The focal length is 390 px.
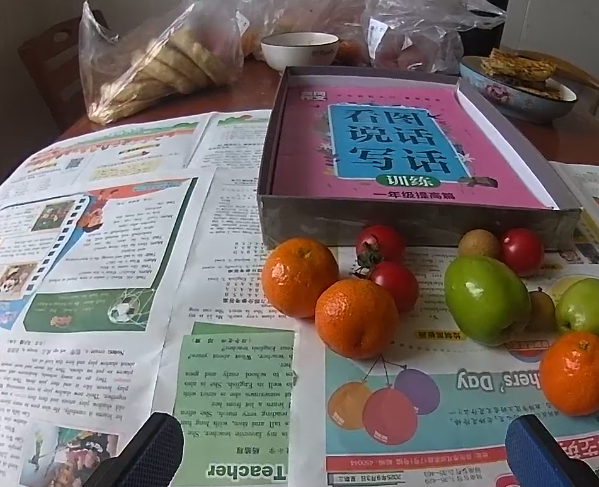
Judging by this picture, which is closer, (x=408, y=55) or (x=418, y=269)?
(x=418, y=269)

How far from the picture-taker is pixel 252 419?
0.541 ft

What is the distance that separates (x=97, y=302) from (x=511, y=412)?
24.8 cm

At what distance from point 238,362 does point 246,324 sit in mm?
26

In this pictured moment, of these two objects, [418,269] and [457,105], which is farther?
[457,105]

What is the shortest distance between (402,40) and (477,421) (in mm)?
511

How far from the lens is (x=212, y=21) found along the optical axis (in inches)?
18.17

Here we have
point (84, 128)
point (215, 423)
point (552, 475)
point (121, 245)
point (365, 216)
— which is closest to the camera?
point (552, 475)

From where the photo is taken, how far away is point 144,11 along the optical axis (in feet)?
3.540

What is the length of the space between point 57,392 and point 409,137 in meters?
0.352

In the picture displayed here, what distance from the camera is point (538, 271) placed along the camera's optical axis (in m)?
0.232

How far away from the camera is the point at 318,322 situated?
0.181 metres

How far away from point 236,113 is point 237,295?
0.949 feet

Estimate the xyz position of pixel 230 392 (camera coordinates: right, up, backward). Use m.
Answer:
(-0.035, -0.070, -0.176)

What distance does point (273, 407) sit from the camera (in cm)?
16.9

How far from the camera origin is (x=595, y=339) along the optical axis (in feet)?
0.462

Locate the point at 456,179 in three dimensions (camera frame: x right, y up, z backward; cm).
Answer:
(12.7, 5.6, -29.9)

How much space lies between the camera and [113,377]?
0.183 m

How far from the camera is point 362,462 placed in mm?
145

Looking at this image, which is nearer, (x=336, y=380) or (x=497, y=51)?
(x=336, y=380)

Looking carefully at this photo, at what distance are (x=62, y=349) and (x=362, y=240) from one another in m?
0.193

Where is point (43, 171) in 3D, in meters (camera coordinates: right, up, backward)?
(-0.304, 0.097, -0.383)

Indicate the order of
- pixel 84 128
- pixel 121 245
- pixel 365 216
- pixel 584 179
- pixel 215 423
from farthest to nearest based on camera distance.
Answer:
pixel 84 128
pixel 584 179
pixel 121 245
pixel 365 216
pixel 215 423
